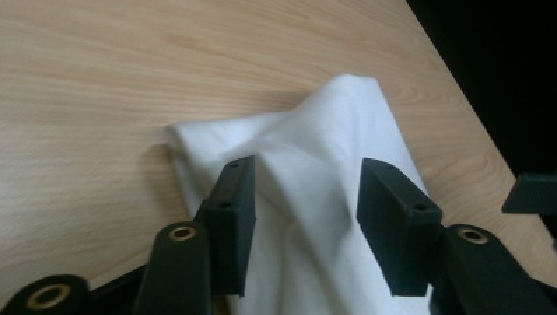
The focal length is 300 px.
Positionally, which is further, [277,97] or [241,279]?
[277,97]

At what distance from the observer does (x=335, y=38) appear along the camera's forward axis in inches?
10.95

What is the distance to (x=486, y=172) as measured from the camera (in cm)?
38.7

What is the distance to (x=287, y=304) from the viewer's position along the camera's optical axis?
0.114 metres

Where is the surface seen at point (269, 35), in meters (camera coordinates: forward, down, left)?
(0.209, -0.084, 0.006)

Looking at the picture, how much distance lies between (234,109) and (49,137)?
79 millimetres

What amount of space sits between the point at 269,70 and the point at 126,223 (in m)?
0.126

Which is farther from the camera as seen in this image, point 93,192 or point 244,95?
point 244,95

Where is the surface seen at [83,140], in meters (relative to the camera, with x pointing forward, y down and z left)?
(0.103, -0.006, 0.066)

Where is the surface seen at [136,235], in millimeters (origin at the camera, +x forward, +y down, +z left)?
(100, 26, 47)

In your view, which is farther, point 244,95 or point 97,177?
point 244,95

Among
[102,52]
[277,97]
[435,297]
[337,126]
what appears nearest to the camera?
[435,297]

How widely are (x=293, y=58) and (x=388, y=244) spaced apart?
165 mm

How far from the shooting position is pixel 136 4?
14.6 cm

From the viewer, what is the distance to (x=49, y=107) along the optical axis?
101 millimetres

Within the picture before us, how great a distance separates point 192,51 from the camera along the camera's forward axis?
15.5 centimetres

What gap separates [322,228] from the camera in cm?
10.9

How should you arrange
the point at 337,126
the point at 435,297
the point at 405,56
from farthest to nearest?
the point at 405,56 > the point at 337,126 > the point at 435,297

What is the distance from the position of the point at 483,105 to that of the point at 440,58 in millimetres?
137

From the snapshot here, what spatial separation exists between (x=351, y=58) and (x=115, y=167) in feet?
0.778

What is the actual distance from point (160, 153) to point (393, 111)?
0.764 ft

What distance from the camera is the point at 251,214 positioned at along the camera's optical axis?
0.092 metres

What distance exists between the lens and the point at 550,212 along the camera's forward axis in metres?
0.176
